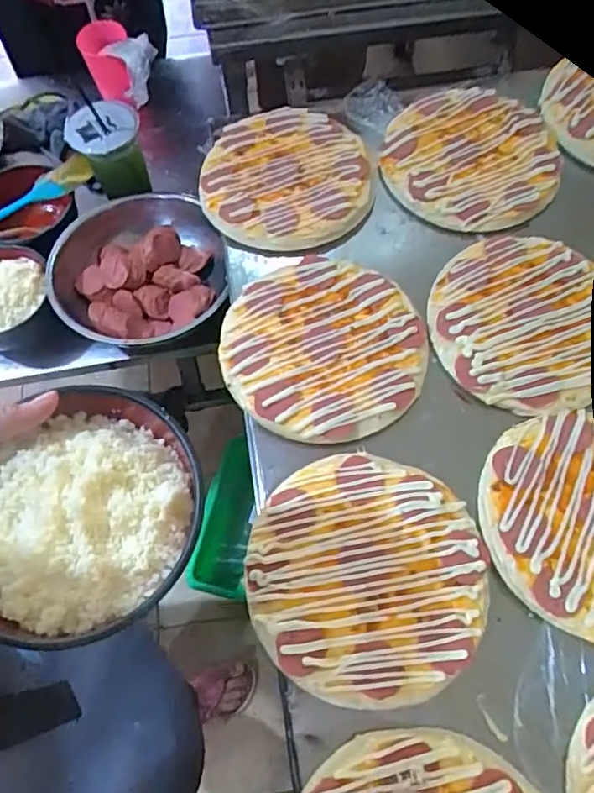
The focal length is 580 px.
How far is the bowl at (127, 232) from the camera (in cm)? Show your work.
Endpoints: (46, 272), (226, 272)
Real span ≈ 23.6 cm
Span in pixels = 226 - 46 = 180 px
Distance from the camera = focal length · real span / span in pixels = 580 · 23.6 / 180 = 76.0 cm
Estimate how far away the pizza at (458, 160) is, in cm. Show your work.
Endpoints: (377, 160), (561, 160)
Real span ≈ 20.7 cm
Span in pixels = 561 - 377 = 184 px
Distance from the camera = focal length · real span / span in pixels = 580 · 20.7 / 184 = 65.2 cm
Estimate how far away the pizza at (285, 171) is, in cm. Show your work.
Endpoints: (198, 180), (373, 180)
Real span ≈ 19.6 cm
Span in pixels = 373 - 198 = 175 px
Distance from the camera = focal length · real span / span in pixels = 580 · 19.6 / 175 = 65.0 cm
